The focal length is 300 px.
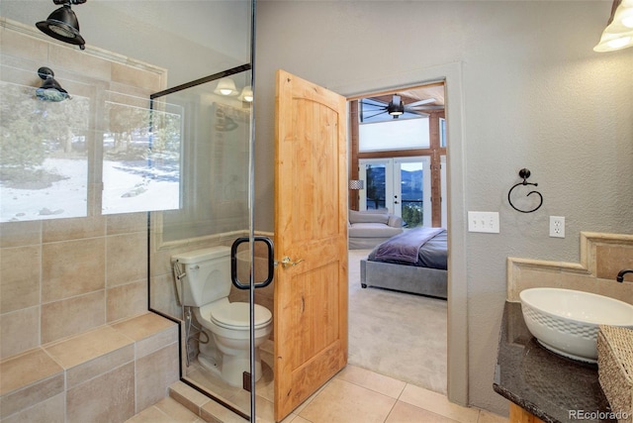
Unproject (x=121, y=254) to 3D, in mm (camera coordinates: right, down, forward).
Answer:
(-1322, 288, 2016)

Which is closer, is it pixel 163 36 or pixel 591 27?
pixel 591 27

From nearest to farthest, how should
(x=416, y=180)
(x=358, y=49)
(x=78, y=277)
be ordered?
(x=78, y=277) → (x=358, y=49) → (x=416, y=180)

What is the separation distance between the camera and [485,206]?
179cm

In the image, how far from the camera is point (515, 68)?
1.69 m

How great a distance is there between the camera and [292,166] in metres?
1.80

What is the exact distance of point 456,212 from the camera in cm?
186

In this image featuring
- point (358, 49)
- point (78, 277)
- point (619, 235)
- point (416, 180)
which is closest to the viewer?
point (619, 235)

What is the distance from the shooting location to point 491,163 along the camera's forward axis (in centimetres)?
177

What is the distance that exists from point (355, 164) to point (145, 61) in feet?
22.3

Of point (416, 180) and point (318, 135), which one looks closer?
point (318, 135)

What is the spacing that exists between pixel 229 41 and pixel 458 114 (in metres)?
2.11

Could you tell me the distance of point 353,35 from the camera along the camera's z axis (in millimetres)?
2205

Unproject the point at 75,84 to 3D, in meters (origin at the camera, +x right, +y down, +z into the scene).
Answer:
(-1.44, -0.76, 1.78)

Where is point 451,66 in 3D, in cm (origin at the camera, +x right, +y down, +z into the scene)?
(84, -90, 186)

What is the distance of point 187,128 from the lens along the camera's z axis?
2277 mm

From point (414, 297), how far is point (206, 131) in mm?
3145

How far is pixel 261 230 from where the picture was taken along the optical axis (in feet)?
8.44

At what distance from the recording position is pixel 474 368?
6.06ft

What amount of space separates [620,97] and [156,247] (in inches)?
113

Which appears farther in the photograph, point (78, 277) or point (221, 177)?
point (221, 177)

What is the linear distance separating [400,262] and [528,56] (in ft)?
8.95

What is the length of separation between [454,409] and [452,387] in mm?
117
